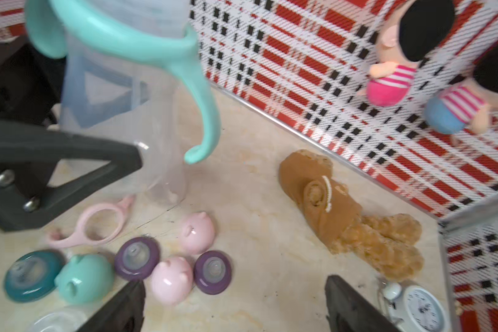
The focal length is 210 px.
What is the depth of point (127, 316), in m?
0.083
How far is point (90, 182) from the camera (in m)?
0.130
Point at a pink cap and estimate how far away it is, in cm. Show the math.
Location: (196, 236)
Opposite edges: (179, 237), (214, 230)
Size in the image = √((214 − 179)² + (237 − 230)²) = 36 px
True size ≈ 6.3 cm
Depth = focal length × true size ÷ size in the image = 210 × 6.3 ÷ 36 = 36.8 cm
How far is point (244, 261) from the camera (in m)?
0.398
